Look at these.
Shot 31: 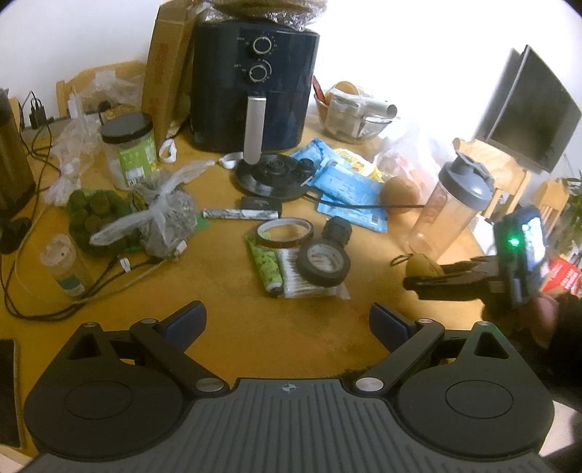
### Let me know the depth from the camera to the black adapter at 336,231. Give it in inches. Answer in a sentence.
By my estimate, the black adapter at 336,231 is 13.0 inches from the camera.

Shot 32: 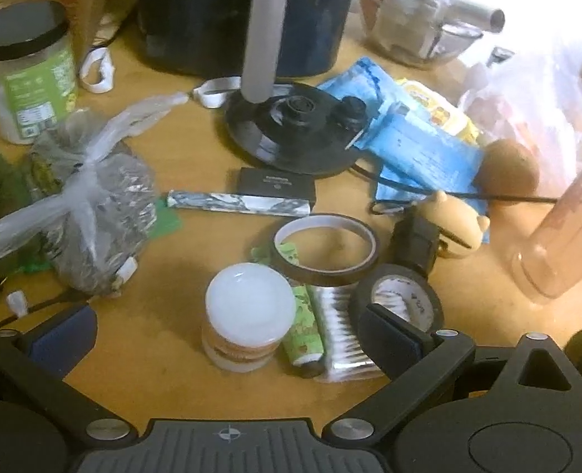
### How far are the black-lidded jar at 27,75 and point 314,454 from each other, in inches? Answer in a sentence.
The vector from the black-lidded jar at 27,75 to point 314,454 has a length of 12.1 inches.

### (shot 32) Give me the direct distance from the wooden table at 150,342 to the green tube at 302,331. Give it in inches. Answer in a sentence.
The Euclidean distance from the wooden table at 150,342 to the green tube at 302,331 measures 3.3 inches.

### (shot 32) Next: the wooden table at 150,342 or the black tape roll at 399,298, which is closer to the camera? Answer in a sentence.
Out of the wooden table at 150,342 and the black tape roll at 399,298, closest to the camera is the wooden table.

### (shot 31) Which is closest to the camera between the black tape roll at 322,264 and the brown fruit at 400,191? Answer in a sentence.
Of the black tape roll at 322,264 and the brown fruit at 400,191, the camera is closer to the black tape roll.

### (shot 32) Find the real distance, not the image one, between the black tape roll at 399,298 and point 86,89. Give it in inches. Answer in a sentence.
As the crow flies, the black tape roll at 399,298 to point 86,89 is 12.7 inches.

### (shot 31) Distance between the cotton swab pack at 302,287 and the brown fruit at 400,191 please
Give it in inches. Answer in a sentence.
The straight-line distance between the cotton swab pack at 302,287 and the brown fruit at 400,191 is 8.8 inches.

